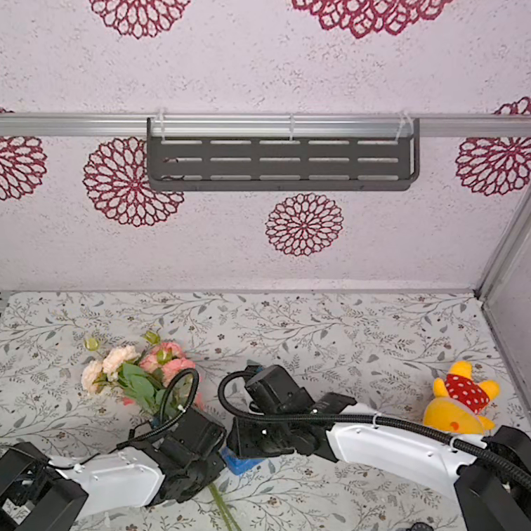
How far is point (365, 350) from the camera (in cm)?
113.7
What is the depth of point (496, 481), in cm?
47.5
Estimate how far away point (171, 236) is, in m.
1.16
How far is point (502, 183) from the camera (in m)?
1.07
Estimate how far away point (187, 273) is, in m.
1.25
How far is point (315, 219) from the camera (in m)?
1.14
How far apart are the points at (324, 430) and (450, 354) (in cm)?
62.3
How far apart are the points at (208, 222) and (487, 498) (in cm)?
82.3
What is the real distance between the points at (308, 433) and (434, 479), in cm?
16.6
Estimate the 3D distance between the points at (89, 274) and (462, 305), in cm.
88.1
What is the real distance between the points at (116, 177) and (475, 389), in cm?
81.3
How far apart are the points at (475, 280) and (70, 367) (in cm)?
96.5
